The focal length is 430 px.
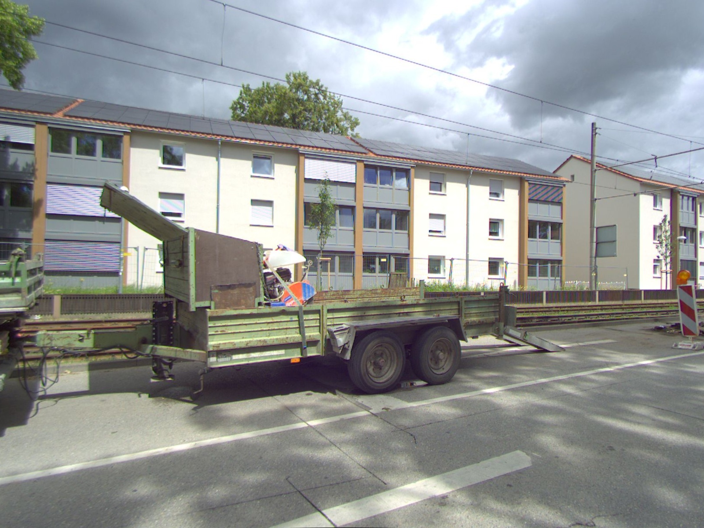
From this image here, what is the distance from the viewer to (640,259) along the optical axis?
34.6 meters

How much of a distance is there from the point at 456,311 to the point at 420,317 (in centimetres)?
92

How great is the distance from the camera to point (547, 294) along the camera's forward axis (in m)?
21.5

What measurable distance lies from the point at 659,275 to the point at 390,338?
39.3 m

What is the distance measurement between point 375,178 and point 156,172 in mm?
12283

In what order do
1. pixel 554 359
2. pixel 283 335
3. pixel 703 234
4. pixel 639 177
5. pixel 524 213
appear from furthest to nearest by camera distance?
1. pixel 703 234
2. pixel 639 177
3. pixel 524 213
4. pixel 554 359
5. pixel 283 335

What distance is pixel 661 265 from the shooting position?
102 ft

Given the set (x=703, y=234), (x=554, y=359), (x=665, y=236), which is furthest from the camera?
(x=703, y=234)

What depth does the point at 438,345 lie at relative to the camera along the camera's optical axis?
5887mm

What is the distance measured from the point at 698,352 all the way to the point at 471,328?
4914 millimetres

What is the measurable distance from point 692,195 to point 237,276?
45.9 meters

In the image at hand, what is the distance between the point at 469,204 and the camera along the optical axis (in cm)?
2923

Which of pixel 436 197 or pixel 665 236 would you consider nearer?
pixel 436 197

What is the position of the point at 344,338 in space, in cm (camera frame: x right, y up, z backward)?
(-9, -83, -502)

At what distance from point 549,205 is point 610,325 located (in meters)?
21.7

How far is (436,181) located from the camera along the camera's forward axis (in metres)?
29.1

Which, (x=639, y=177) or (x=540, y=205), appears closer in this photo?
(x=540, y=205)

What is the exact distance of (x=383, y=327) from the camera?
18.5 ft

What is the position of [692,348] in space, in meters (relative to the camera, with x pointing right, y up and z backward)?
(6.74, -1.61, -8.66)

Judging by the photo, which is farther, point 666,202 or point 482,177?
point 666,202

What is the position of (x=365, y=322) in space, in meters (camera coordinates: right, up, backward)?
(0.16, -0.68, -5.22)

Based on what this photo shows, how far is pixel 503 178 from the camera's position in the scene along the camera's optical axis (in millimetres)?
30270

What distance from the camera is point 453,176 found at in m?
28.8
